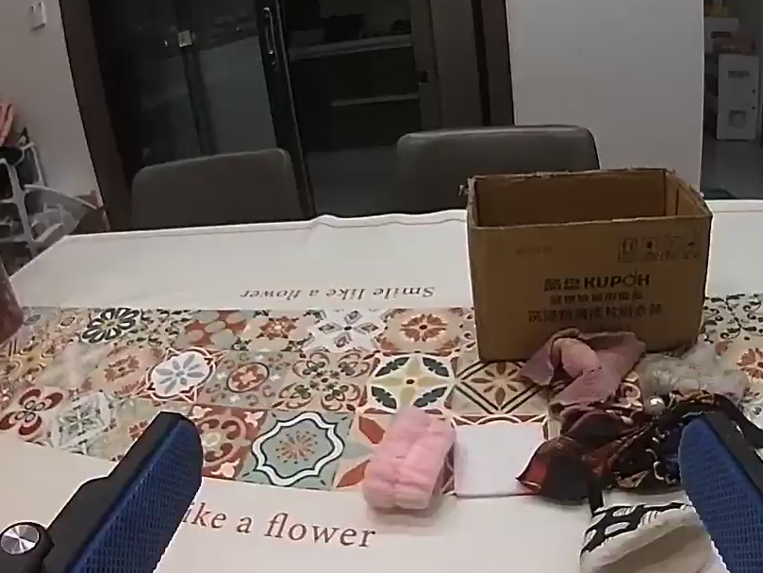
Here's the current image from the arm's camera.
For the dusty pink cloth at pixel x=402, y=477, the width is 5.5 centimetres.
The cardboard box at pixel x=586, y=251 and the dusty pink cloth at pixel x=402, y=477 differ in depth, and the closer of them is the dusty pink cloth.
